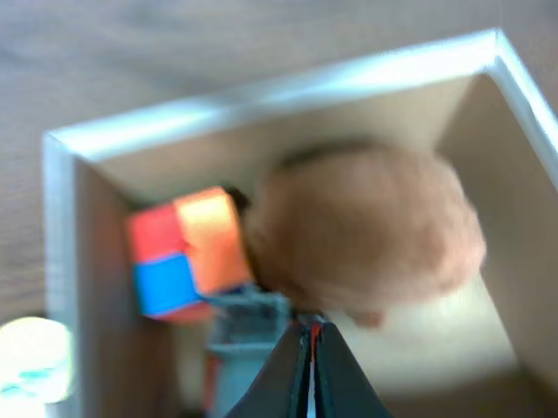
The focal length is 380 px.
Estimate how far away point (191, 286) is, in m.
0.17
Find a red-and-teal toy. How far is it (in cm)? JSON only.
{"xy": [184, 232], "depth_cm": 18.2}
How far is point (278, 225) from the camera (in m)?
0.16
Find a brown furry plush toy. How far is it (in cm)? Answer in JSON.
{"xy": [365, 243], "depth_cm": 14.3}
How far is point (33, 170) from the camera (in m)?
0.25
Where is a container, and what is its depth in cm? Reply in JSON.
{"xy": [545, 343], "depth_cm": 17.8}
